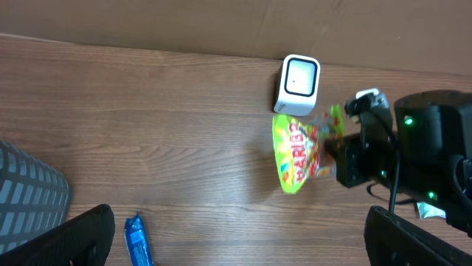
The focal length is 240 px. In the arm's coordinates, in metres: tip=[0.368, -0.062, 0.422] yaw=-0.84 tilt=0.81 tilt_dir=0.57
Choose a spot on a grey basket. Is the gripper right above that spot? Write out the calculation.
Grey basket: at (35, 189)
Spot straight below the gripper: (201, 218)
Error right in the picture ≈ -0.239 m
Error up in the picture ≈ 0.034 m
Picture right, in the arm's axes = (cos(yaw), sin(yaw)) = (cos(-0.84), sin(-0.84)) = (0.667, -0.745)
Picture up, in the arm's axes = (-sin(yaw), cos(yaw)) = (0.745, 0.667)
Move = error right * picture right + error up * picture up = -0.239 * (0.667, -0.745) + 0.034 * (0.745, 0.667) = (-0.134, 0.201) m
Target = tip + move = (0.368, -0.062) + (-0.134, 0.201) = (0.234, 0.139) m
Distance to move = sqrt((-0.134)^2 + 0.201^2) = 0.242 m
Lined up (within 0.02 m)? 0.242 >= 0.02, so no
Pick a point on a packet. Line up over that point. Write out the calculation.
Packet: at (299, 137)
Spot straight below the gripper: (201, 218)
Error right in the picture ≈ 0.157 m
Error up in the picture ≈ 0.138 m
Picture right, in the arm's axes = (cos(yaw), sin(yaw)) = (cos(-0.84), sin(-0.84)) = (0.667, -0.745)
Picture up, in the arm's axes = (-sin(yaw), cos(yaw)) = (0.745, 0.667)
Move = error right * picture right + error up * picture up = 0.157 * (0.667, -0.745) + 0.138 * (0.745, 0.667) = (0.208, -0.025) m
Target = tip + move = (0.368, -0.062) + (0.208, -0.025) = (0.576, -0.087) m
Distance to move = sqrt(0.208^2 + (-0.025)^2) = 0.209 m
Lined up before moving (within 0.02 m)? 0.209 >= 0.02, so no
